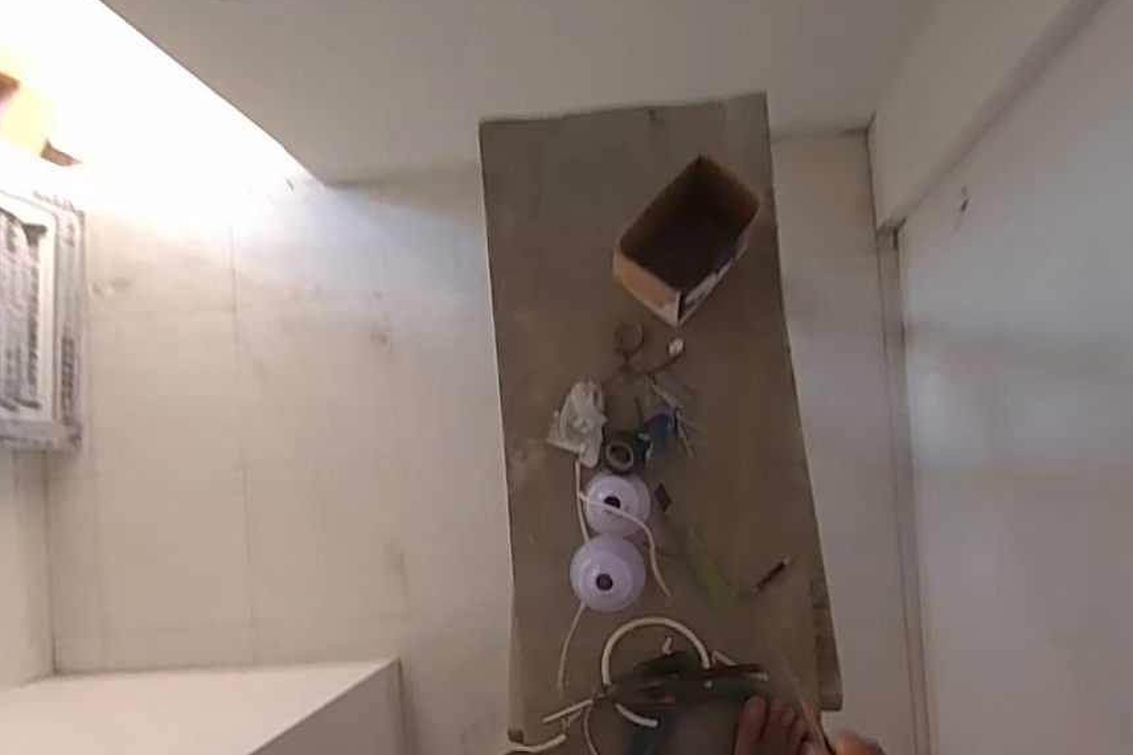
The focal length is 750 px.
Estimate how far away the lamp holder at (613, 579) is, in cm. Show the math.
Opposite edges: (608, 535), (608, 613)
Actual size ≈ 10.2 cm
Size in pixels = 613 - 535 = 78 px
Depth = focal length * actual size / size in pixels = 750 * 10.2 / 78 = 98.1 cm
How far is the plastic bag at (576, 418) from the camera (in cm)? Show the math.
Opposite edges: (584, 381), (584, 467)
Actual size ≈ 11.5 cm
Size in pixels = 467 - 381 = 86 px
Depth = focal length * actual size / size in pixels = 750 * 11.5 / 86 = 100.3 cm
